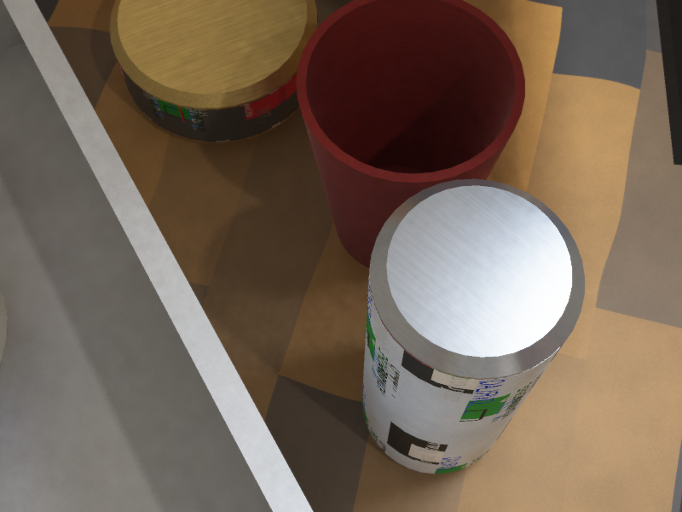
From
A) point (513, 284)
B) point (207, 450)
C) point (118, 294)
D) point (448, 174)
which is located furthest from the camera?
point (118, 294)

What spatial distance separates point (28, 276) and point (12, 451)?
0.069 meters

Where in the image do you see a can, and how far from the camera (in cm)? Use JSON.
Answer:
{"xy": [463, 318], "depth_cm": 22.1}

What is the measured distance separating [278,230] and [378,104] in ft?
0.223

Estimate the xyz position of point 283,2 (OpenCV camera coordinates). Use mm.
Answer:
(-23, -103, 380)

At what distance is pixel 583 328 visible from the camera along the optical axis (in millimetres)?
361

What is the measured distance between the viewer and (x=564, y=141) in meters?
0.393

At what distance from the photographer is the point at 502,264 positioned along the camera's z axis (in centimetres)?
22.6

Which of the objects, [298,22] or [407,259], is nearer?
[407,259]

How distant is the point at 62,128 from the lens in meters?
0.394

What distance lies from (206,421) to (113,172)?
0.124 meters

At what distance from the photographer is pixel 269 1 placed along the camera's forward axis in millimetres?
380

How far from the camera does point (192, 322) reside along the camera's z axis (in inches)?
9.29

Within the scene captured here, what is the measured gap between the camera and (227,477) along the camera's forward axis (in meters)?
0.336

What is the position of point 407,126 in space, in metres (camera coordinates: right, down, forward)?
(0.026, -0.050, 0.362)

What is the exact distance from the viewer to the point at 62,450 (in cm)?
34.1

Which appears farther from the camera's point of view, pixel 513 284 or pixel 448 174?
pixel 448 174

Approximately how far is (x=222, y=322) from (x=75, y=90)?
0.126m
